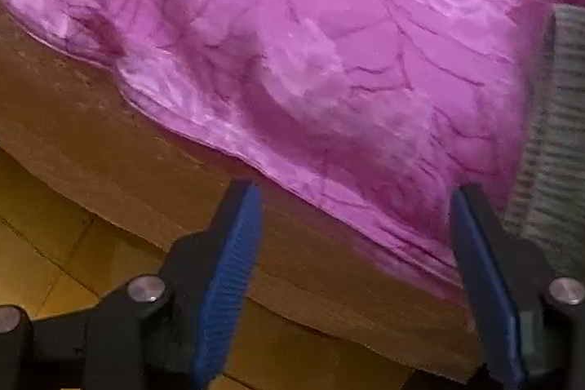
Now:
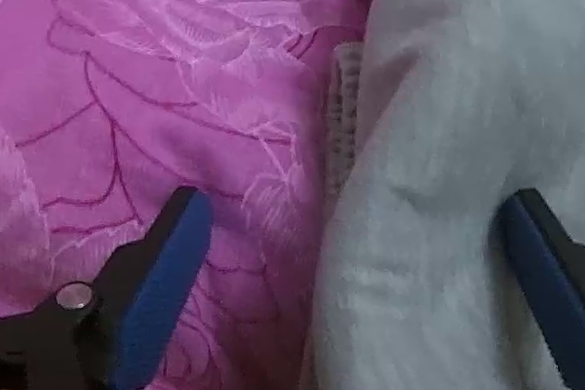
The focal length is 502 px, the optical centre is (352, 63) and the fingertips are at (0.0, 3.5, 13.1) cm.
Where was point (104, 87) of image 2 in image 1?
[394, 11]
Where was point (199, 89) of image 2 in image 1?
[451, 26]
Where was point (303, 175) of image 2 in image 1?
[517, 83]
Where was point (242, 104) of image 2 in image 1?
[479, 38]
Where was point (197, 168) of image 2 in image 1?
[453, 65]
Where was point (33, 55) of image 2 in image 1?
out of view
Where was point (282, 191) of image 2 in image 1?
[506, 88]
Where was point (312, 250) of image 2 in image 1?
[522, 128]
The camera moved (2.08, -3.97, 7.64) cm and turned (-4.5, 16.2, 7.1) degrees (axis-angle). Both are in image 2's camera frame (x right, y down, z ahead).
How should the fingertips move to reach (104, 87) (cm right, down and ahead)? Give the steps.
Same point in image 1: (394, 11)
Lens distortion: too large to triangulate
Depth: about 11.3 cm
Right of the camera: about -6.1 cm
Down from the camera: about 0.6 cm
Offset = (right, down, depth) - fingertips = (-6.1, 0.6, 11.3) - (0.0, 3.5, 13.1) = (-6.1, -2.9, -1.8) cm
Would the fingertips close on that exact spot? no
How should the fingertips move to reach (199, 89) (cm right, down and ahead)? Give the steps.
Same point in image 1: (451, 26)
Lens distortion: small
With the camera's turn undone = (451, 26) rotated by (4.5, -16.2, -7.1) degrees = (300, -16)
Shift in y = -16 - 89 = -105 px
Pixels from centre = -16 - 63 = -79 px
Depth = (focal length * move down - pixels from centre * move ahead) / shift = (502 * (-3.97) - (-79) * 7.64) / (-105) = (-1992.94 - (-603.56)) / (-105) = -1389.38 / (-105) = 13.2 cm
Right of the camera: about -4.2 cm
Down from the camera: about 0.7 cm
Offset = (right, down, depth) - fingertips = (-4.2, 0.7, 13.2) - (0.0, 3.5, 13.1) = (-4.2, -2.8, 0.1) cm
Would the fingertips close on that exact spot? no
